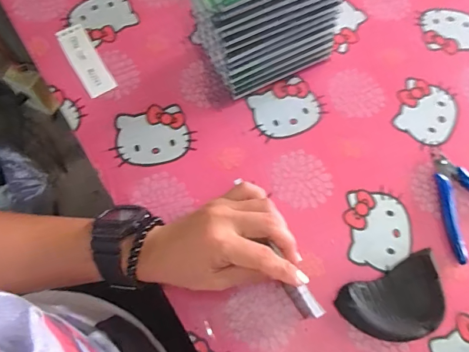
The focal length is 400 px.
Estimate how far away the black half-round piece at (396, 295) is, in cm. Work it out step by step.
Edges: (341, 315), (437, 270)
Physical size ≈ 10.1 cm
Apparent size = √((437 - 341)² + (315 - 270)²) = 106 px
Distance from the camera = focal length × physical size / apparent size = 400 × 10.1 / 106 = 38.1 cm
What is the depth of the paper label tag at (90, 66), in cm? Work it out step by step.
Edges: (66, 27), (105, 93)
Physical size ≈ 9.2 cm
Apparent size = √((105 - 66)² + (93 - 27)²) = 77 px
Distance from the camera = focal length × physical size / apparent size = 400 × 9.2 / 77 = 47.8 cm
